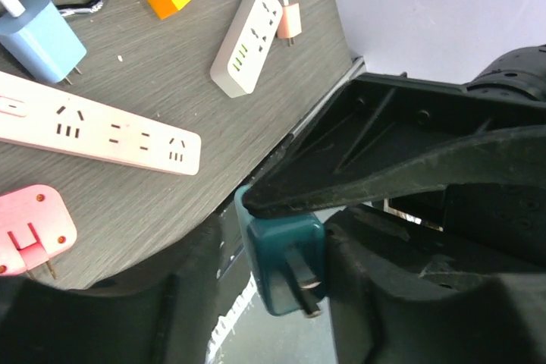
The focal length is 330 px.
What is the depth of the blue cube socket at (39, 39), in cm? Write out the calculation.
Real span ≈ 4.4 cm
Edges: (18, 61), (62, 17)
Apparent span = √((62 - 18)² + (61 - 17)²) = 62 px
Depth = focal length × real span / apparent span = 330 × 4.4 / 62 = 23.4 cm
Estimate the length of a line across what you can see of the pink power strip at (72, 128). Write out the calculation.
Real span ≈ 4.5 cm
Edges: (65, 152), (82, 97)
Apparent span = √((82 - 65)² + (152 - 97)²) = 58 px
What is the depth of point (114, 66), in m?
0.304
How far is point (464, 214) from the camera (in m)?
0.152
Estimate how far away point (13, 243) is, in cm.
22.8
